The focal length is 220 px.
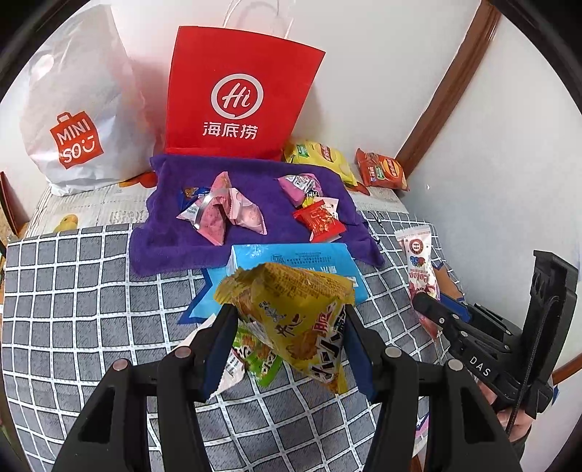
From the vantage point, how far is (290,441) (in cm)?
17.9

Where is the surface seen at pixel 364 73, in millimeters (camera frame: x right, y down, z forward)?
(189, -435, 390)

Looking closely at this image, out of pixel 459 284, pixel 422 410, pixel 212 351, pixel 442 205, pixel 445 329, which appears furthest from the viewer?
pixel 442 205

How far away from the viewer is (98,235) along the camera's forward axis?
0.757 ft

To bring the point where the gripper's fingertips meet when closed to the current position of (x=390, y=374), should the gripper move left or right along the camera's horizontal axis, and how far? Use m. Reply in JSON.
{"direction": "right", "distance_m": 0.035}

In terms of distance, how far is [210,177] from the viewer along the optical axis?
0.373 metres

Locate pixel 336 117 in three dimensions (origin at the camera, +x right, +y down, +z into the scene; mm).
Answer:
(126, -347, 487)

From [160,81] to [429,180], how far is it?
2.554ft

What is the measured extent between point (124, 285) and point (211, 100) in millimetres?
301

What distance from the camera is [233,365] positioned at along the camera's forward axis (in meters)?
0.196

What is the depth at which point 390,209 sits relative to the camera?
1.743ft

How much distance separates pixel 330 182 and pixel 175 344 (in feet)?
1.311

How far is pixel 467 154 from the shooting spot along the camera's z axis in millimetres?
448

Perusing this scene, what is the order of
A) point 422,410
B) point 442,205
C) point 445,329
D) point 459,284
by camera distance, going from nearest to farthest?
point 445,329
point 422,410
point 459,284
point 442,205

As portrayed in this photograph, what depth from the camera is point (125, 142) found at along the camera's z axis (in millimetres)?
254

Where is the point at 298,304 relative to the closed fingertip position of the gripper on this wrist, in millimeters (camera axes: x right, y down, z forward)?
(5, -12, -34)

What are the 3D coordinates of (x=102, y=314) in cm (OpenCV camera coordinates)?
(-21.6, 7.2, 18.9)

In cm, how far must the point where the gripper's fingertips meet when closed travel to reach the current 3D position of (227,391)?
14.6

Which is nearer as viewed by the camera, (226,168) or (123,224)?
(123,224)

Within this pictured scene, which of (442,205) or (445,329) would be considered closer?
(445,329)

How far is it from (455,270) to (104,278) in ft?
2.654

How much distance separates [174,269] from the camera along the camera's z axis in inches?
9.94

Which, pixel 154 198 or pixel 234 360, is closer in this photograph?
pixel 234 360

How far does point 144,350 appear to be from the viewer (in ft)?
0.625

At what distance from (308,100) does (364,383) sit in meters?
0.543

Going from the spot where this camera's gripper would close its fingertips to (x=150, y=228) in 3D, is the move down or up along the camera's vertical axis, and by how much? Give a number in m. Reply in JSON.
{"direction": "up", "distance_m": 0.064}

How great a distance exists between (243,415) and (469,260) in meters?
0.672
